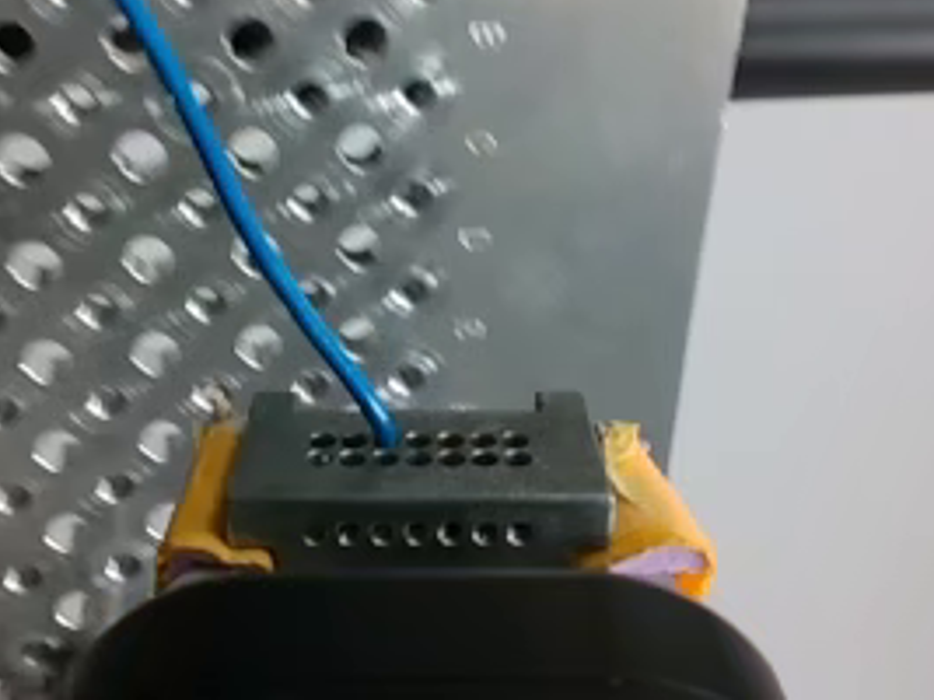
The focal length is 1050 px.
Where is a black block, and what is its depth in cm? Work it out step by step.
Pixel: (425, 481)
Endpoints: (229, 481), (603, 481)
Size in the image = 603 - 229 = 374 px
Actual size: about 4.0 cm
Distance from the camera = focal length * actual size / size in the image = 1050 * 4.0 / 374 = 11.2 cm
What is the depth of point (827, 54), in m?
0.23
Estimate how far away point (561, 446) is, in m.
0.12
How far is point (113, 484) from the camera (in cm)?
21.7
